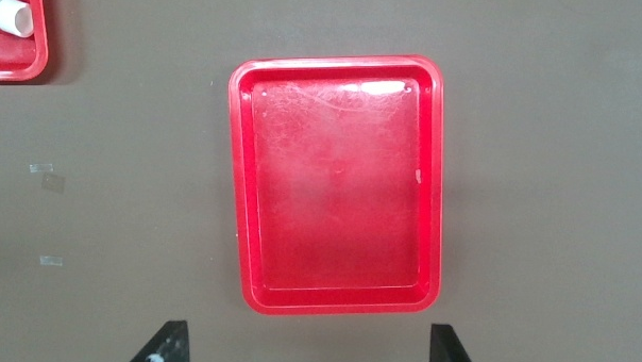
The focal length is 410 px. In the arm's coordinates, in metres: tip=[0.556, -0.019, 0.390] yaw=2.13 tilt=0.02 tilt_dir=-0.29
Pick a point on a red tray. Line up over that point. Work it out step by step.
Red tray: pixel (336, 137)
Spot straight below the gripper: (334, 188)
Offset right in the picture ≈ 0.004 m
Offset up in the picture ≈ 0.068 m
Picture right, in the arm's axes = (cos(yaw), sin(yaw)) = (cos(2.13), sin(2.13)) = (-0.531, 0.848)
Picture up, in the arm's axes = (-sin(yaw), cos(yaw)) = (-0.848, -0.531)
Move = offset right × picture right + offset up × picture up = 0.004 × (-0.531, 0.848) + 0.068 × (-0.848, -0.531) = (-0.060, -0.033) m
Target = tip + move = (0.556, -0.019) + (-0.060, -0.033) = (0.496, -0.052) m
Length of the move = √((-0.060)² + (-0.033)²) = 0.068 m
Lined up already (within 0.02 m)? 0.068 ≥ 0.02, so no
